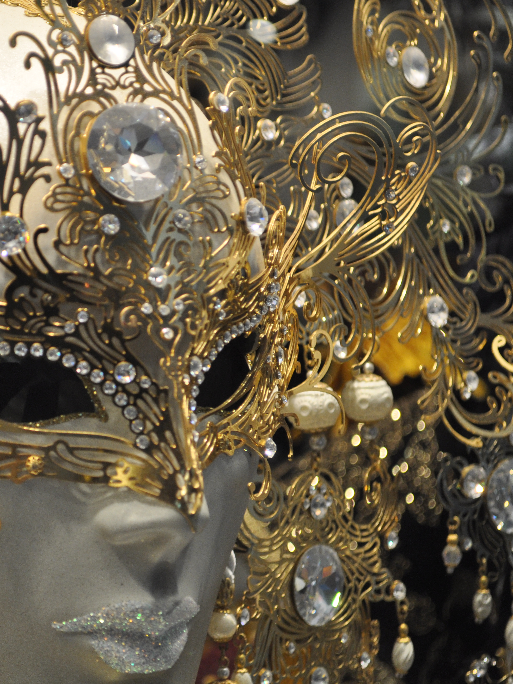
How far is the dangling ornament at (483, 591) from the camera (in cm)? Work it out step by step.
Edge pixels: (482, 557), (482, 622)
Real size ≈ 2.4 cm
Size in pixels = 622 - 557 = 65 px
Focal length ≈ 2340 px
Depth = focal length · real size / size in pixels = 2340 · 2.4 / 65 = 86.4 cm
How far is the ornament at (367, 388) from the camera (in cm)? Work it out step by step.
Edge pixels: (367, 362), (367, 422)
Real size ≈ 2.1 cm
Size in pixels = 422 - 362 = 60 px
Depth = focal length · real size / size in pixels = 2340 · 2.1 / 60 = 81.9 cm
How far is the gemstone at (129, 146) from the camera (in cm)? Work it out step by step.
Edge pixels: (134, 102), (134, 201)
Real size ≈ 2.8 cm
Size in pixels = 201 - 102 = 99 px
Depth = focal length · real size / size in pixels = 2340 · 2.8 / 99 = 66.2 cm
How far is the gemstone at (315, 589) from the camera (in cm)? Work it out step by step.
Edge pixels: (319, 544), (318, 626)
Real size ≈ 3.0 cm
Size in pixels = √((319 - 318)² + (626 - 544)²) = 82 px
Depth = focal length · real size / size in pixels = 2340 · 3.0 / 82 = 85.6 cm
